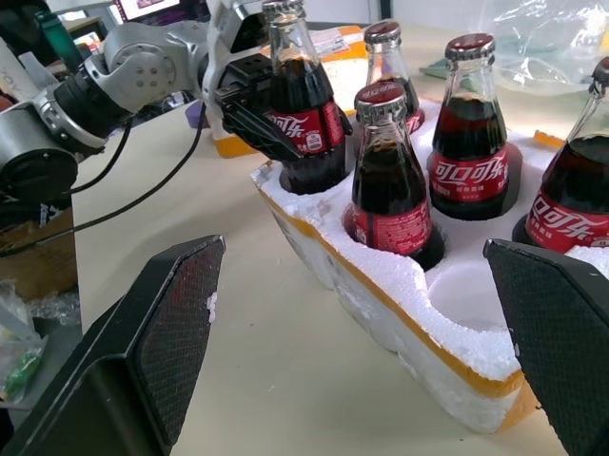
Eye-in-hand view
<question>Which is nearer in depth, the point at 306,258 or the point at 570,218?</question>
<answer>the point at 570,218</answer>
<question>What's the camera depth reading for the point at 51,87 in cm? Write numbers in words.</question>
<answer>thirty-three centimetres</answer>
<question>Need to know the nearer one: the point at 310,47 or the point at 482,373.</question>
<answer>the point at 482,373</answer>
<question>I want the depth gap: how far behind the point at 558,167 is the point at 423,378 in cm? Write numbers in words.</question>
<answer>four centimetres</answer>
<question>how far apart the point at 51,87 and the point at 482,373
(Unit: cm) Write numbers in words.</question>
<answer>thirty-nine centimetres</answer>
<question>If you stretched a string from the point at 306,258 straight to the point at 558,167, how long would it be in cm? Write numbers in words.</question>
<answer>twenty centimetres</answer>
